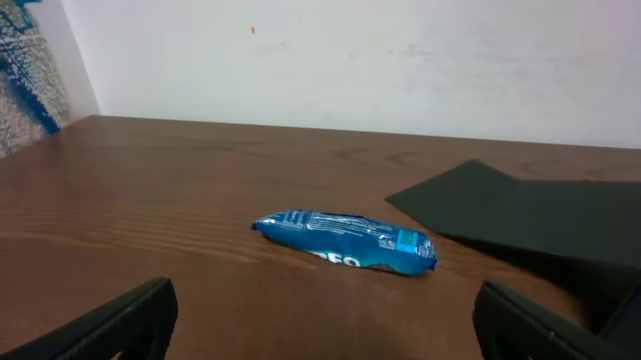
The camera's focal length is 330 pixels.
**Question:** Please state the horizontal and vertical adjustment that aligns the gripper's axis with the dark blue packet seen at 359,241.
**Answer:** Right 35 millimeters / down 117 millimeters

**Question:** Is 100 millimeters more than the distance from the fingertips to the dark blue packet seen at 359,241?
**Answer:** No

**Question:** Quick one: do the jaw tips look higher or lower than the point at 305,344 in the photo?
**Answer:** Higher

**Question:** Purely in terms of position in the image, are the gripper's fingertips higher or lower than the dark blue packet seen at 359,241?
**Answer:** Lower

